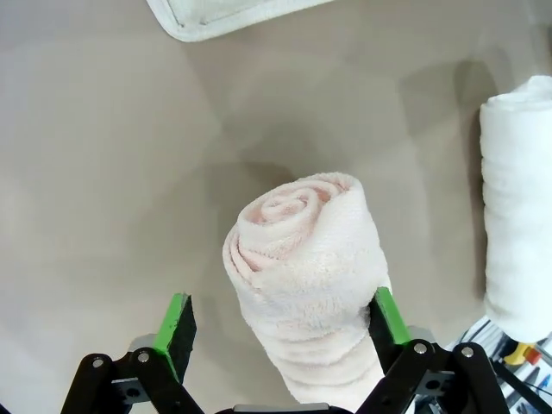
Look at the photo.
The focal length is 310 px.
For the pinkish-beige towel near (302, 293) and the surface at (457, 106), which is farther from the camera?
The surface at (457, 106)

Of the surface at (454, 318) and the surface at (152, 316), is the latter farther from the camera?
No

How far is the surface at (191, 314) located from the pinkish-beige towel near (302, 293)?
Around 2.0 inches

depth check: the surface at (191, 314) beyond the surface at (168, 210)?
No

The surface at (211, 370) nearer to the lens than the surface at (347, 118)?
No

